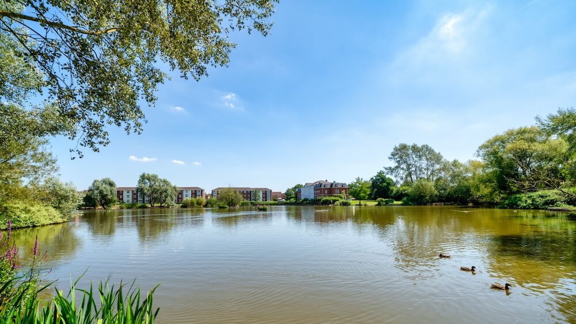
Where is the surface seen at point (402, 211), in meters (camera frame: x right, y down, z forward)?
(17.41, 7.46, 42.06)

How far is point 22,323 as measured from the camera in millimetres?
2744

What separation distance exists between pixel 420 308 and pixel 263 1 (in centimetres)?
849

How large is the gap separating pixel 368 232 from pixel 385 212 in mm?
22918

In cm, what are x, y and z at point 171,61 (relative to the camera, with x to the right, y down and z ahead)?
(-322, -278, 771)

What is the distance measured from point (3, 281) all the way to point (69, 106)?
4.13 m

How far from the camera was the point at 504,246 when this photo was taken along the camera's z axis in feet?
44.0

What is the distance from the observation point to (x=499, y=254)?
1184cm

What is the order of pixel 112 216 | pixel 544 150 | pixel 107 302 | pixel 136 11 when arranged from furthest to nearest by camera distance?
pixel 112 216, pixel 544 150, pixel 136 11, pixel 107 302

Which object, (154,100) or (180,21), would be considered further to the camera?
(154,100)

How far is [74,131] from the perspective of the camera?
8336 millimetres

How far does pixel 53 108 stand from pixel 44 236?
14.8 meters

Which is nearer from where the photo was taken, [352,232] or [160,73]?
[160,73]

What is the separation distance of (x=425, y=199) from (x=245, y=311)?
211 feet

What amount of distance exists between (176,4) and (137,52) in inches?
88.8

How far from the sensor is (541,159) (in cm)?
3544

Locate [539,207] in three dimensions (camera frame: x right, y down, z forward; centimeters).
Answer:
(3291, 592, 3634)

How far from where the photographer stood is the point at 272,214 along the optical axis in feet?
141

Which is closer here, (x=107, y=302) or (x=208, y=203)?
(x=107, y=302)

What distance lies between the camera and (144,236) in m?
20.0

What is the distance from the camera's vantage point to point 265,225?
2598 cm

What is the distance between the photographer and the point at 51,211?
27984 mm

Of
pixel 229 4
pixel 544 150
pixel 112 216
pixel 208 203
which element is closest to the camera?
pixel 229 4
